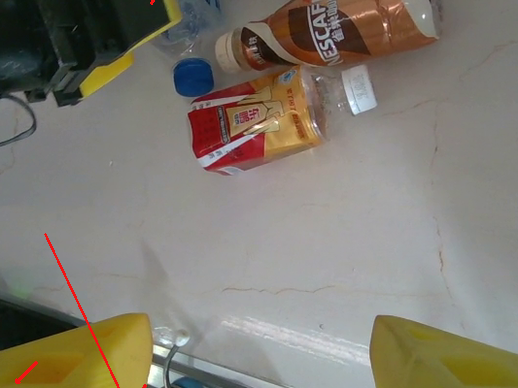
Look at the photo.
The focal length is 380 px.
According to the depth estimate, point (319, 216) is 11.6 inches from the camera.
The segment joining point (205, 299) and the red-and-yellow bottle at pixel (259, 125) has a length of 6.4 inches.
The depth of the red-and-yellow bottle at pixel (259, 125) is 10.1 inches.
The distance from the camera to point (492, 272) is 9.6 inches.
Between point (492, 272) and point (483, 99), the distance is 4.5 inches.
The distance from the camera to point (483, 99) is 10.0 inches.
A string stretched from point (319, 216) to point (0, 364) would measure 9.7 inches.
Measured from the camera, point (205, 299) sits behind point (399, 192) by 2.4 inches.
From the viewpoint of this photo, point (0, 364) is 2.6 inches away.
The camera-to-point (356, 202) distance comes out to 11.2 inches.
